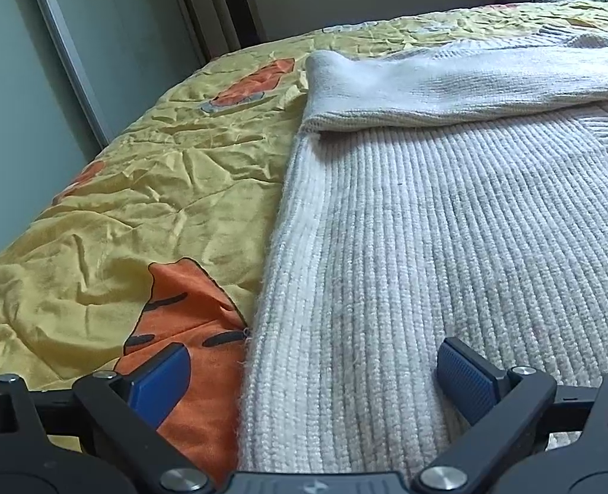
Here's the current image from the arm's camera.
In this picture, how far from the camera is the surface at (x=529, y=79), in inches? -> Maybe 11.5 in.
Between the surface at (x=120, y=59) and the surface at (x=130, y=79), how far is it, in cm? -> Best guess: 6.6 cm.
